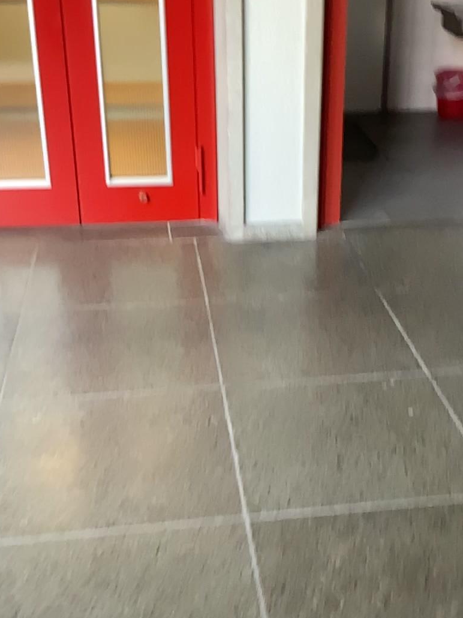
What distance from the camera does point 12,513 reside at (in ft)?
8.10

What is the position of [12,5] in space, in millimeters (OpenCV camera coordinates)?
(-899, -1257, 4080)

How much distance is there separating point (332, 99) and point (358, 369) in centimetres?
158

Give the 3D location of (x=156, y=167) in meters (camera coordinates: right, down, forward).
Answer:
(-0.37, -0.71, 4.85)

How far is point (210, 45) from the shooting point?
418 cm

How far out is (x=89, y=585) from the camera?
221 cm

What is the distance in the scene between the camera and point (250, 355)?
324cm

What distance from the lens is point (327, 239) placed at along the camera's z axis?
4.30 meters

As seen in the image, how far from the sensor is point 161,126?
4.51 m

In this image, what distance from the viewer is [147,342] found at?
3337 mm

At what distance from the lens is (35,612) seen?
2.14 m

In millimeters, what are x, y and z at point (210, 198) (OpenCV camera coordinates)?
(-93, -508, 4448)

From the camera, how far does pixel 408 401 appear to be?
2951 millimetres

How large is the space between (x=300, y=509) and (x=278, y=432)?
1.24ft
